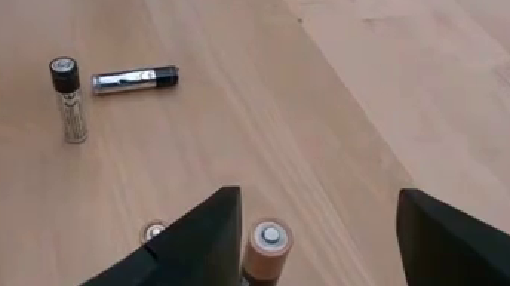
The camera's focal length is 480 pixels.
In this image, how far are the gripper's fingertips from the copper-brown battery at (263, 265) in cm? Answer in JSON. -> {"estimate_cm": 5.1}
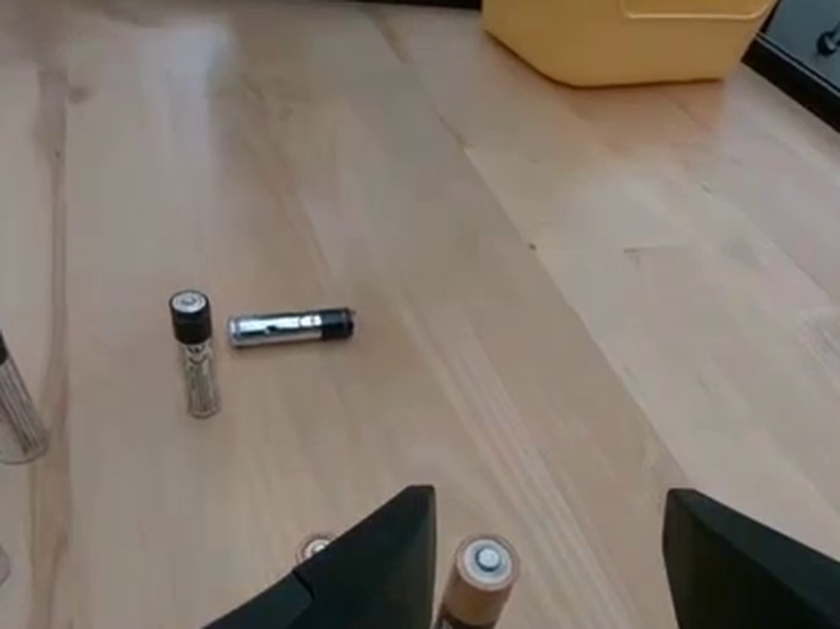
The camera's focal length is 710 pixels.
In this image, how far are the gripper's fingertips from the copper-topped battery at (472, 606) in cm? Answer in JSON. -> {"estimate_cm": 5.3}
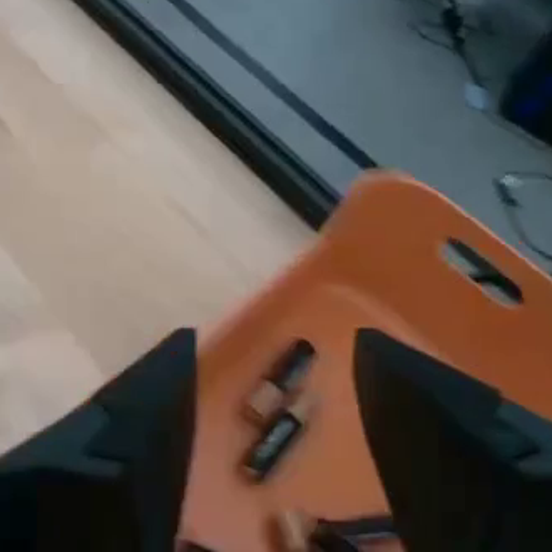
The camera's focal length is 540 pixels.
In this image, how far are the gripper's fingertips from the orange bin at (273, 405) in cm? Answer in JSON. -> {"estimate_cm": 15.4}
